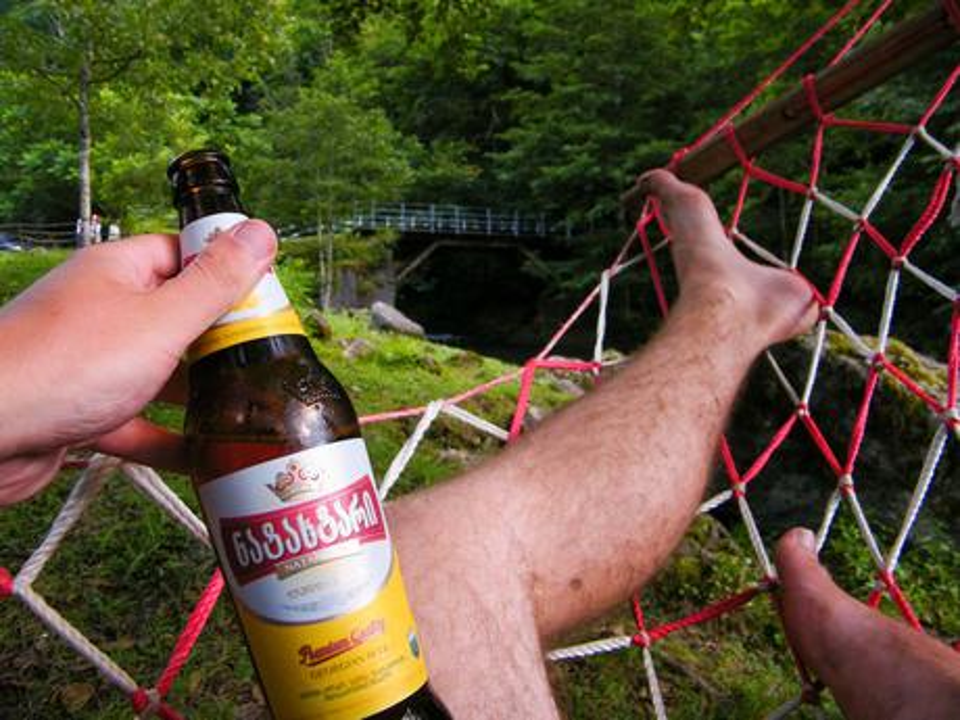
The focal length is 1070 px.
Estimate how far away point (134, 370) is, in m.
0.400
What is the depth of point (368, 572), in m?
0.393
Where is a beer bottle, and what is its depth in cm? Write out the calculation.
Location: (293, 497)
Edge pixels: (184, 155), (360, 714)
Apparent size = √((360 - 184)² + (714 - 155)²) = 586 px
Real size ≈ 21.5 cm
Distance from the camera = focal length × real size / apparent size = 1070 × 21.5 / 586 = 39.3 cm
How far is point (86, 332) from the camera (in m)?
0.391
